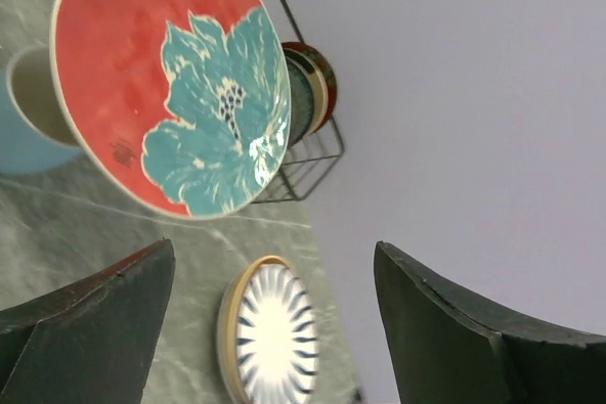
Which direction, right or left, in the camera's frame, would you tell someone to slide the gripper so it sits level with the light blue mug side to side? Left.
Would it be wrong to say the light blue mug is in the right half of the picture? Yes.
